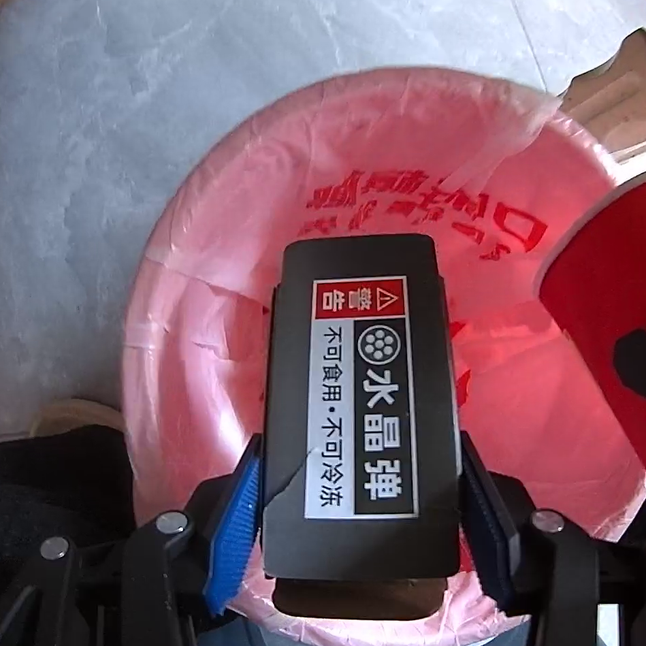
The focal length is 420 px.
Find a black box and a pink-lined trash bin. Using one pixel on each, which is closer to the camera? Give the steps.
Black box: pixel (360, 423), depth ≈ 10.4 cm
Pink-lined trash bin: pixel (470, 162), depth ≈ 19.8 cm
Compare the depths: 10.4 < 19.8
Closer: black box
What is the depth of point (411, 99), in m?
0.150
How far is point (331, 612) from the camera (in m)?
0.088
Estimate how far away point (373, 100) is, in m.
0.146
